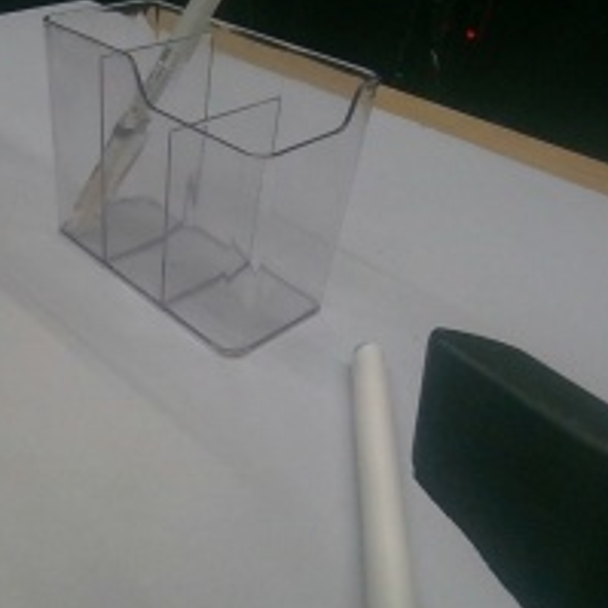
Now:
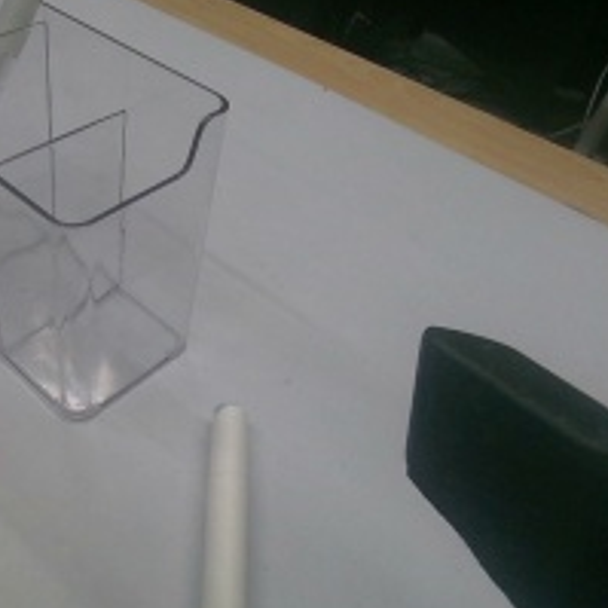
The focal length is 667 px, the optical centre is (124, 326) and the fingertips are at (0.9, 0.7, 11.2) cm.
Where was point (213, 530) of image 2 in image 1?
[364, 437]
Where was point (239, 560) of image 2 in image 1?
[392, 463]
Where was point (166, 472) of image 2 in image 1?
[312, 397]
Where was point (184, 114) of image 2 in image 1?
[337, 93]
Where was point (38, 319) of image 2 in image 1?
[194, 279]
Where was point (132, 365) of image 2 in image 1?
[277, 318]
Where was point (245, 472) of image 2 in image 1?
[388, 393]
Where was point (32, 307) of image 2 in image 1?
[189, 269]
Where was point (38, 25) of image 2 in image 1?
[206, 36]
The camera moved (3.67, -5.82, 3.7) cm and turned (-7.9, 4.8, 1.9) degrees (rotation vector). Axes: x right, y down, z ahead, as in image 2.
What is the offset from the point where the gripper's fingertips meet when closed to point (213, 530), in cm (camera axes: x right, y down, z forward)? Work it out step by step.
Match in image 1: (364, 437)
Lens distortion: small
Without the rotation = (364, 437) rotated by (7.9, -4.8, -1.9) degrees = (302, 336)
Parallax in y = 336 − 530 = -194 px
Pixels from centre = 336 − 326 = 10 px
Depth = (focal length × move down − pixels from centre × move ahead) ÷ parallax = (667 × (-5.82) − 10 × 3.7) ÷ (-194) = (-3881.94 − 37) ÷ (-194) = -3918.94 ÷ (-194) = 20.2 cm
Right of the camera = (x − centre x) × depth ÷ focal length = (213 − 124) × 20.2 ÷ 667 = 2.7 cm
Down from the camera = (y − centre y) × depth ÷ focal length = (530 − 326) × 20.2 ÷ 667 = 6.2 cm
Offset = (right, down, depth) − fingertips = (2.7, 6.2, 20.2) − (0.9, 0.7, 11.2) = (1.8, 5.5, 9.0) cm
Between the fingers? no
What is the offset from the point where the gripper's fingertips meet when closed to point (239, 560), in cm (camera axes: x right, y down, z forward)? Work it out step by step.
Match in image 1: (392, 463)
Lens distortion: small
Without the rotation = (392, 463) rotated by (7.9, -4.8, -1.9) degrees = (328, 359)
Parallax in y = 359 − 560 = -201 px
Pixels from centre = 359 − 326 = 33 px
Depth = (focal length × move down − pixels from centre × move ahead) ÷ parallax = (667 × (-5.82) − 33 × 3.7) ÷ (-201) = (-3881.94 − 122.1) ÷ (-201) = -4004.04 ÷ (-201) = 19.9 cm
Right of the camera = (x − centre x) × depth ÷ focal length = (239 − 124) × 19.9 ÷ 667 = 3.4 cm
Down from the camera = (y − centre y) × depth ÷ focal length = (560 − 326) × 19.9 ÷ 667 = 7.0 cm
Offset = (right, down, depth) − fingertips = (3.4, 7.0, 19.9) − (0.9, 0.7, 11.2) = (2.5, 6.3, 8.7) cm
Between the fingers? no
